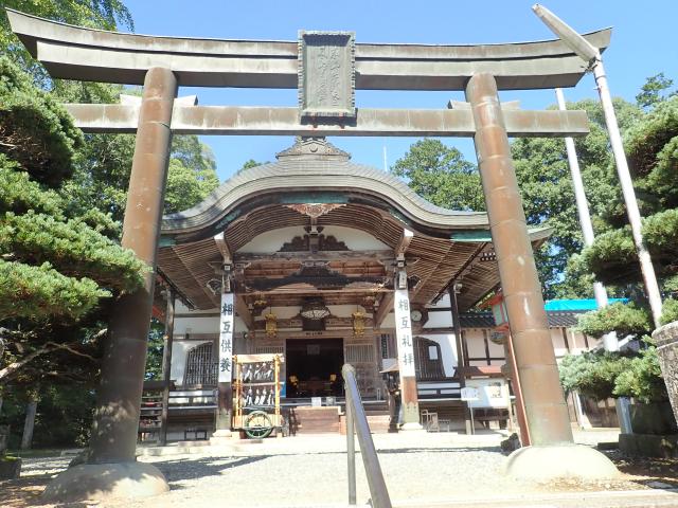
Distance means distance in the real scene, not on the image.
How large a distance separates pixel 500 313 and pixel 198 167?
87.3 feet

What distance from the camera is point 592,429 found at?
1625cm

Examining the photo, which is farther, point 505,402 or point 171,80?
point 505,402

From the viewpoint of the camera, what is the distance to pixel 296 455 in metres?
8.31

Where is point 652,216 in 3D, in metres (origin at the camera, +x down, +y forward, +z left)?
(-0.39, 5.03, -3.24)

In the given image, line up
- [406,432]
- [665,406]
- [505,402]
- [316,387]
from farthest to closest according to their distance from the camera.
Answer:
1. [316,387]
2. [505,402]
3. [406,432]
4. [665,406]

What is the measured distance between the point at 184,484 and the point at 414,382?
703 cm

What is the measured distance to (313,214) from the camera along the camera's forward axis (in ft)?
38.2

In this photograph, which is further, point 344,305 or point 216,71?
point 344,305

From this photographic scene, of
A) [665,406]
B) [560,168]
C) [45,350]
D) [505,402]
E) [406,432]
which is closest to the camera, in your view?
[45,350]

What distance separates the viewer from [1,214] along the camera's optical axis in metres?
3.94

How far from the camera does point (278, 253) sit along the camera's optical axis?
12.8m

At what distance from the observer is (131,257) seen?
4625mm

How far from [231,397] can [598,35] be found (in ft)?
32.5

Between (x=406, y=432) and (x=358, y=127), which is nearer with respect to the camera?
(x=358, y=127)

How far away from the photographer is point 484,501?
3.78 meters

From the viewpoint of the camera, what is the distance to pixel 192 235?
11.0 meters

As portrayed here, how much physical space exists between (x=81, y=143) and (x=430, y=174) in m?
24.8

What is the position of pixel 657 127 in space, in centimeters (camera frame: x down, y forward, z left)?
(-137, 526, -345)

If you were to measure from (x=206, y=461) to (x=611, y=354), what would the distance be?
20.5 feet

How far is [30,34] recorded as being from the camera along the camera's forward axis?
637cm

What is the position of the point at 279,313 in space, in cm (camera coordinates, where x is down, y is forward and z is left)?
(196, 1592, 196)

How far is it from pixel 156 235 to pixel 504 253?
4.30 meters
